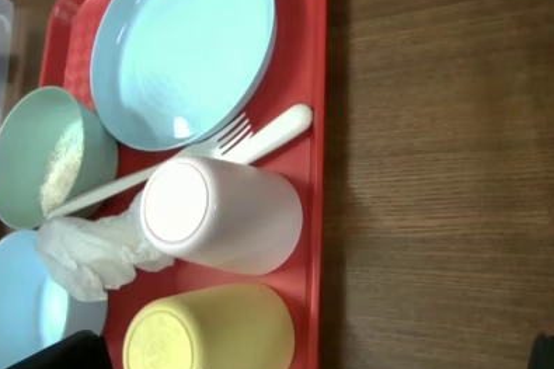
To aim at the plate @ <185, 35>, where should the TCP go, across and up or down? Give it in centimetres. Use a full sentence.
The planar move that aligns the end effector with the plate @ <185, 35> is 11.5 cm left and 2.9 cm up.

Check: the white cup @ <219, 205> lies to the left of the end effector?
yes

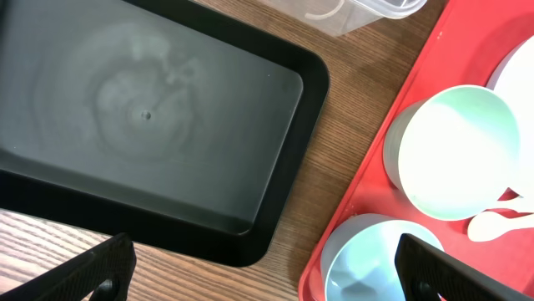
To aim at the red tray @ <482, 26>, where should the TCP go, across and up or down? Give it in centimetres. Use a full sentence.
The planar move that aligns the end effector with the red tray @ <482, 26> is 21.5 cm right and 6.6 cm up.

Check: the white cup @ <451, 142> lies to the left of the end effector?
no

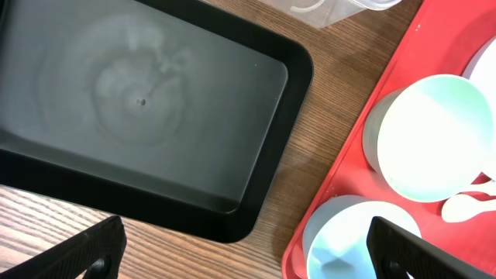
To aim at the red tray @ <452, 28>, where should the TCP go, across and up or down? Give it in centimetres. Use a full sentence.
The planar move that aligns the end effector with the red tray @ <452, 28> is 21.5 cm right and 6.3 cm up.

Check: the spoon @ <462, 206> lies to the left of the end effector?
no

